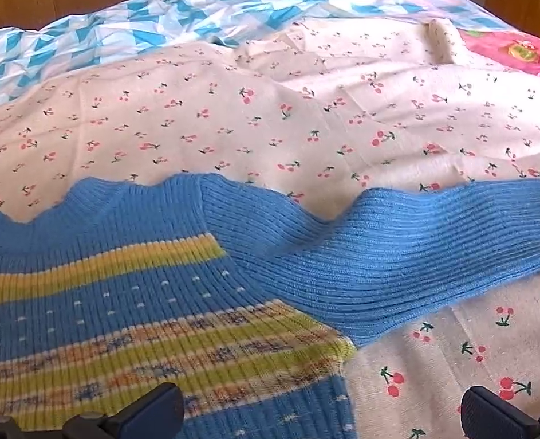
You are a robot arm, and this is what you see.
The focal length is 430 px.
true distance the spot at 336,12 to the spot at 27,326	60.1 centimetres.
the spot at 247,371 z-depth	19.1 centimetres.
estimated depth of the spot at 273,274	23.6 centimetres.
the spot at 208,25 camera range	69.4 centimetres.
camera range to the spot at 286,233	26.3 centimetres.
